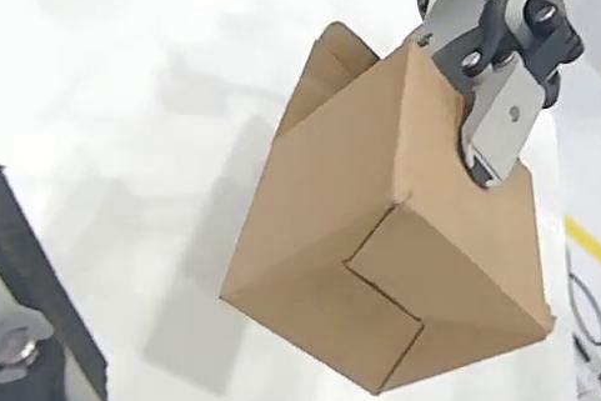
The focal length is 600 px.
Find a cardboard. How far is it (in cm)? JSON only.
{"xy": [374, 255], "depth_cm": 17.3}
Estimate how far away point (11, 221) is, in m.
0.090
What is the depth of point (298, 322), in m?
0.197
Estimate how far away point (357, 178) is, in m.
0.176
